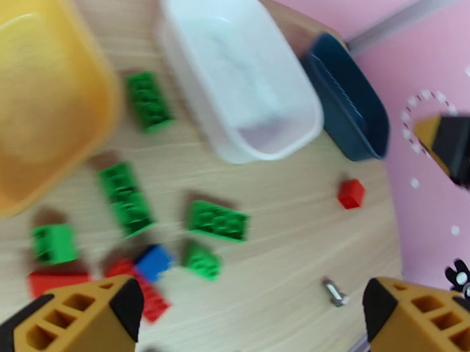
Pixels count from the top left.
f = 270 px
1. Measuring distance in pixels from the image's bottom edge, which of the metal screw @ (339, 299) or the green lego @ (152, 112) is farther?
the green lego
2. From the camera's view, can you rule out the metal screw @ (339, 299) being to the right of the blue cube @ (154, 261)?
no
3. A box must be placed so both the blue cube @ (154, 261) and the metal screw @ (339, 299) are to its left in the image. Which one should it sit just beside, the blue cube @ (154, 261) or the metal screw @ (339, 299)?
the metal screw
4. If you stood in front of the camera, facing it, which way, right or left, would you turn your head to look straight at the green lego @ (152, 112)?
right
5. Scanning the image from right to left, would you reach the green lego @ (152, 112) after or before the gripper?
after
